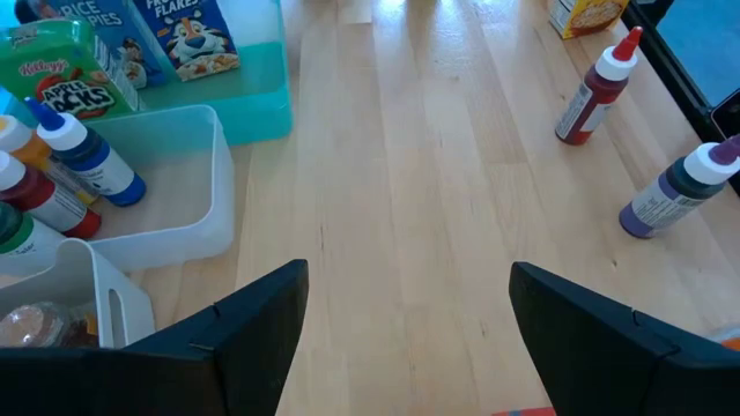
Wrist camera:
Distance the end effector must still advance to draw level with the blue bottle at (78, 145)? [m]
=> The blue bottle at (78, 145): 0.194m.
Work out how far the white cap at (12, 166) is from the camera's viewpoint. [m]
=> 0.270m from the camera.
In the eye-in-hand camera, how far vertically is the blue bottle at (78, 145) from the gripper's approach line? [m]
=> 0.005m up.
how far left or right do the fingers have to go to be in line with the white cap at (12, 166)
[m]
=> Roughly 0.274m left.
